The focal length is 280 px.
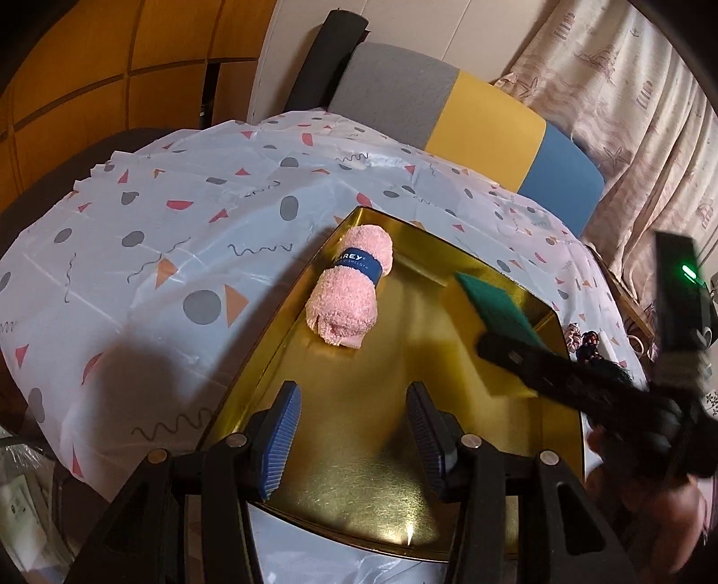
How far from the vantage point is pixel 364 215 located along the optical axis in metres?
0.28

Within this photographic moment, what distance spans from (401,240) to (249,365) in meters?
0.22

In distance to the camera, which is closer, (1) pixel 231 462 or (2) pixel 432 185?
(1) pixel 231 462

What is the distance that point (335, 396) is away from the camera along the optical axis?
19.1 centimetres

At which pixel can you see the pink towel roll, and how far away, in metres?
[350, 292], 0.206 metres

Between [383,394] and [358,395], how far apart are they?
2.0 cm

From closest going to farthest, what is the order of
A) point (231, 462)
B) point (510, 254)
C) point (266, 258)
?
point (231, 462) < point (266, 258) < point (510, 254)

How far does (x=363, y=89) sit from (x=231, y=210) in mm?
821

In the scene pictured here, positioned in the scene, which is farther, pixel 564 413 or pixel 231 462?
pixel 564 413

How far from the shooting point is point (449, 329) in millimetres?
269

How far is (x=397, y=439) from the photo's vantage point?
0.602 feet

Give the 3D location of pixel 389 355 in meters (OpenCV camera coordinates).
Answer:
(0.031, 0.035, 0.227)

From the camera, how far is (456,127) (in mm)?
744

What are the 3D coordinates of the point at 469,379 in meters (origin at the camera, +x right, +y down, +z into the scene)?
(0.110, 0.062, 0.238)

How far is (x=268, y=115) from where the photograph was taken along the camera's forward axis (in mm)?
1081

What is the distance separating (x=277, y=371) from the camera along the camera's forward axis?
0.19 m

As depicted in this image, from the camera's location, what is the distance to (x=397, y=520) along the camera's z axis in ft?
0.48

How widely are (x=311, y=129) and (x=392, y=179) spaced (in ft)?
0.93
